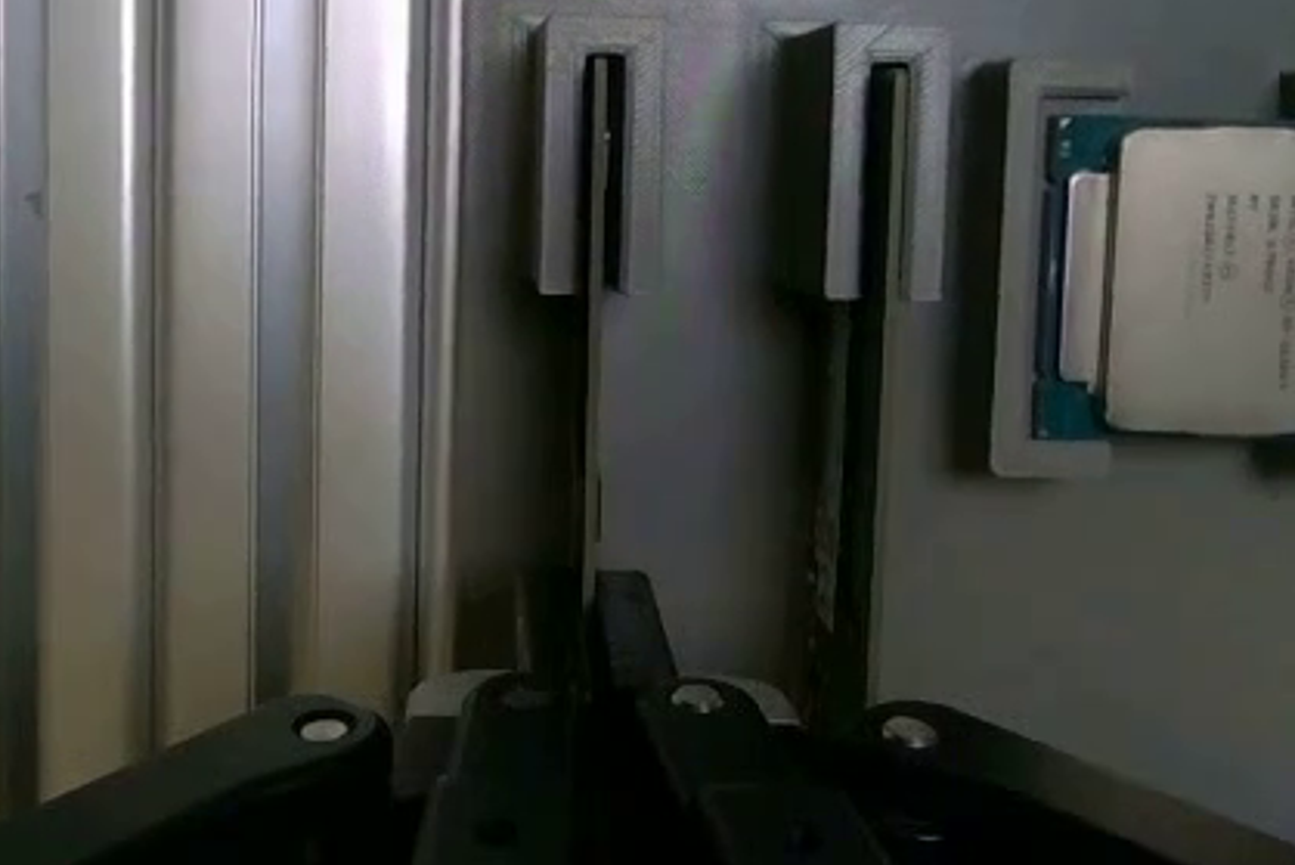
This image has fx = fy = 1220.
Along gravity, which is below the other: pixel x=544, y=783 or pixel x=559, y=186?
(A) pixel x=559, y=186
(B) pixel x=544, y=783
(A)
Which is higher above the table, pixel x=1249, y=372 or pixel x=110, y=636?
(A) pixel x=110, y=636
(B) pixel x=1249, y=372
(B)
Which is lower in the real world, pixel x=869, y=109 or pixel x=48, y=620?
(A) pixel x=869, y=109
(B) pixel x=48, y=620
(B)
